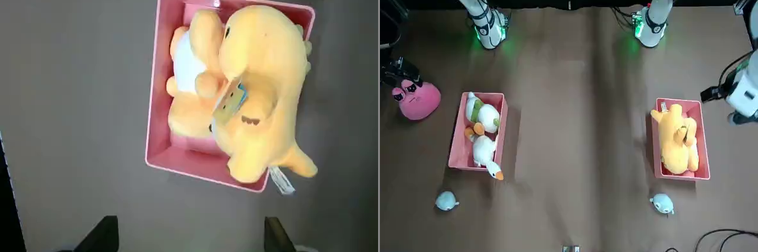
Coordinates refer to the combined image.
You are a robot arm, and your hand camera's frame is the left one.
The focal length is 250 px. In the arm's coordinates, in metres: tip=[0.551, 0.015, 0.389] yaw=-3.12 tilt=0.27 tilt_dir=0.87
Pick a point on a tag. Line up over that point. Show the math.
Tag: pixel (230, 104)
Going straight down, the gripper lands at: (228, 131)
Gap right in the picture ≈ 0.003 m
Gap up in the picture ≈ 0.037 m
Picture right, in the arm's axes = (cos(yaw), sin(yaw)) = (cos(-3.12), sin(-3.12)) = (-1.000, -0.022)
Picture up, in the arm's axes = (-sin(yaw), cos(yaw)) = (0.022, -1.000)
Move = gap right * picture right + gap up * picture up = 0.003 * (-1.000, -0.022) + 0.037 * (0.022, -1.000) = (-0.002, -0.037) m
Goal = tip + move = (0.551, 0.015) + (-0.002, -0.037) = (0.549, -0.022) m
Distance to move = sqrt((-0.002)^2 + (-0.037)^2) = 0.037 m
Already lined up (within 0.02 m)? 0.037 >= 0.02, so no
